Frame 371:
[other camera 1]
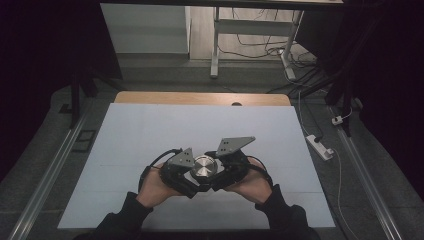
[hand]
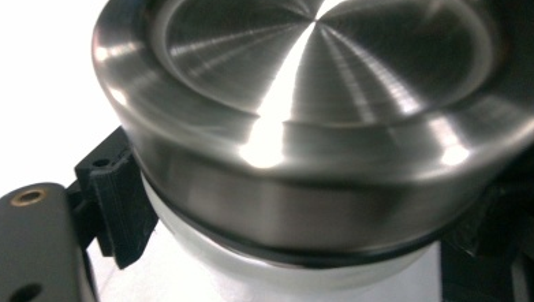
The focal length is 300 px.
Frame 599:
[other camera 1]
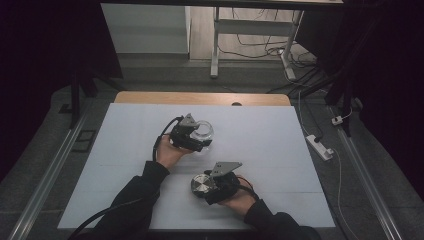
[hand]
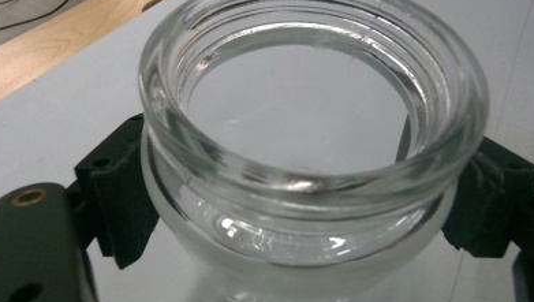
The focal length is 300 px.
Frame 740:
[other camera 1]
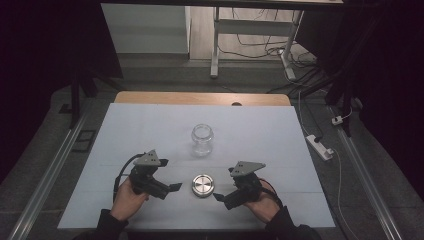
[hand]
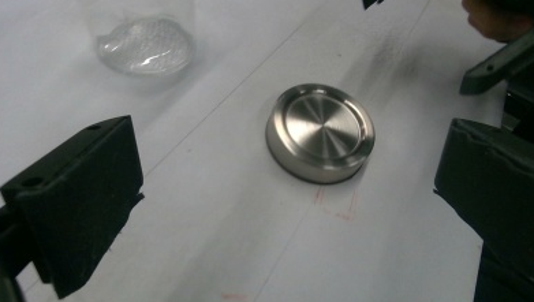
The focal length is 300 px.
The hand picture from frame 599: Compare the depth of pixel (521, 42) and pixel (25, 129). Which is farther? pixel (521, 42)
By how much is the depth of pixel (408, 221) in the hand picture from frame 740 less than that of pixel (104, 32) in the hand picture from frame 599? 10.4 centimetres
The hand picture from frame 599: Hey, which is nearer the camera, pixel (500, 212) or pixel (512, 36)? pixel (500, 212)
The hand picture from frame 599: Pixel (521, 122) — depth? 20.0 centimetres
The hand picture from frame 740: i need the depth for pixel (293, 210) 18.1 centimetres
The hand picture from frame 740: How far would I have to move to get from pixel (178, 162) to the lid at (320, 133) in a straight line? 9.3 centimetres
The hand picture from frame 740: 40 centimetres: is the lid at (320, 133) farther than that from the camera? no
